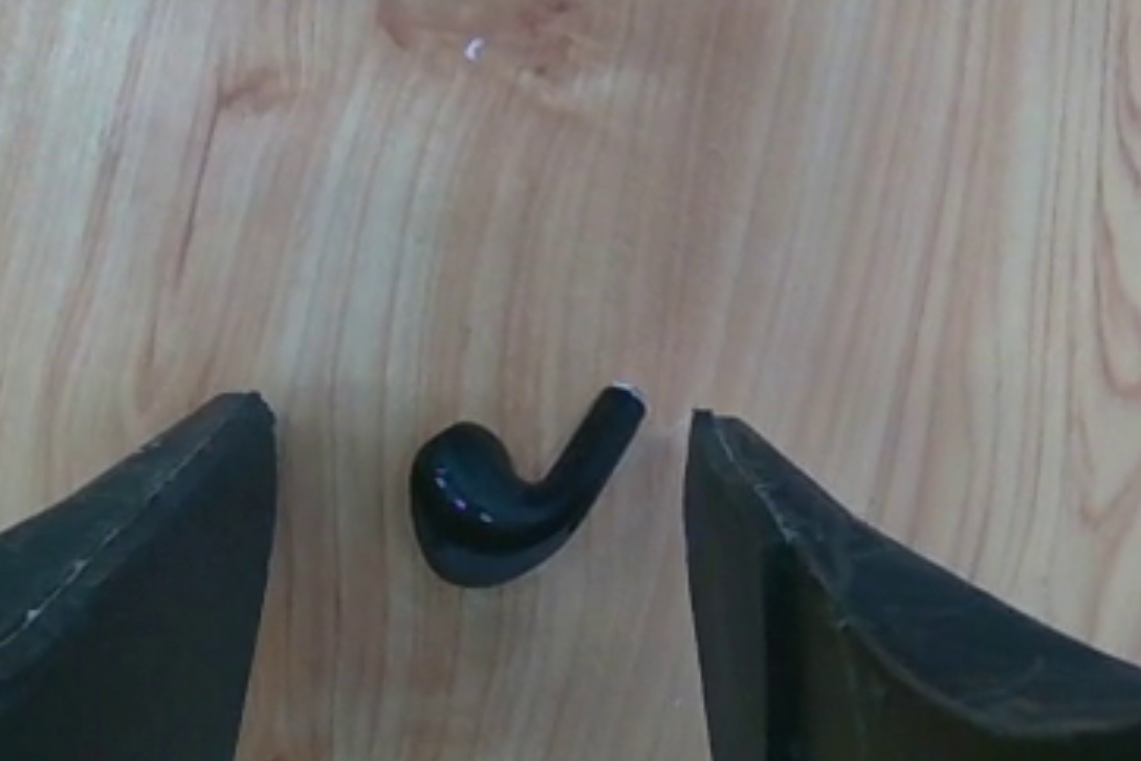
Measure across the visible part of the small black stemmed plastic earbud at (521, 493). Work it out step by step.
Actual span: about 2.5 cm
Edges: (411, 520), (613, 471)
Span in the image = sqrt((613 - 411)^2 + (520 - 471)^2) = 208 px
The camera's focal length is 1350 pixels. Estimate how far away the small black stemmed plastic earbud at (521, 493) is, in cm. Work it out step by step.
Depth = focal length * actual span / span in the image = 1350 * 2.5 / 208 = 16.2 cm
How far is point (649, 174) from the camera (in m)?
0.168
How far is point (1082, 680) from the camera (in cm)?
7.3
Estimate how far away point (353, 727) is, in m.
0.157
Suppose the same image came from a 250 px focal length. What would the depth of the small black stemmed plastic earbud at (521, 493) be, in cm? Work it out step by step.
Depth = focal length * actual span / span in the image = 250 * 2.5 / 208 = 3.0 cm
